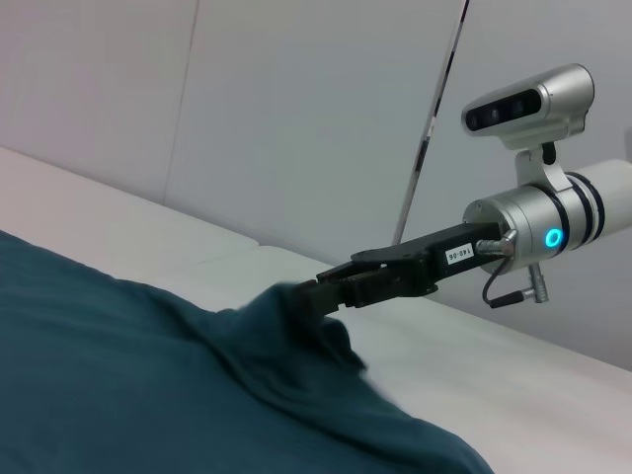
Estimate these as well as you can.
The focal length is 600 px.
* **camera distance the spot at (403,387) minus the shirt at (118,366):** 9.1 cm
* **camera-to-spot at (302,241) distance:** 88.0 cm
* **distance camera to the spot at (38,135):** 103.0 cm
* **the spot at (631,151) distance from viewpoint:** 71.1 cm
* **depth offset the spot at (49,298) relative to the spot at (29,360):** 10.0 cm
* **the spot at (73,48) distance from lens:** 97.7 cm
